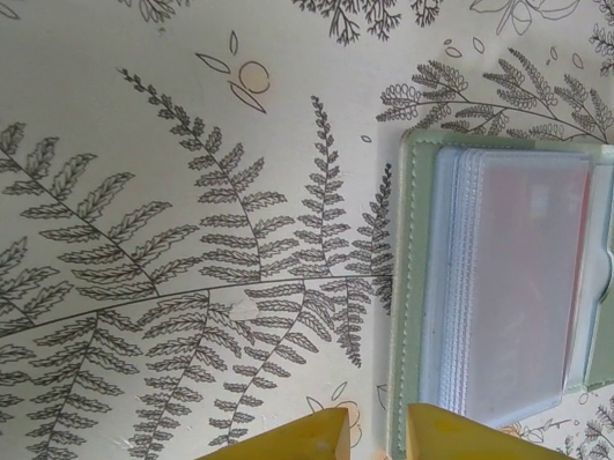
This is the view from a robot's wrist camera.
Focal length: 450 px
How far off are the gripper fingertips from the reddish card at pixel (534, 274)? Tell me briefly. Measured from the fingertips, the reddish card at pixel (534, 274) is 85 millimetres away.
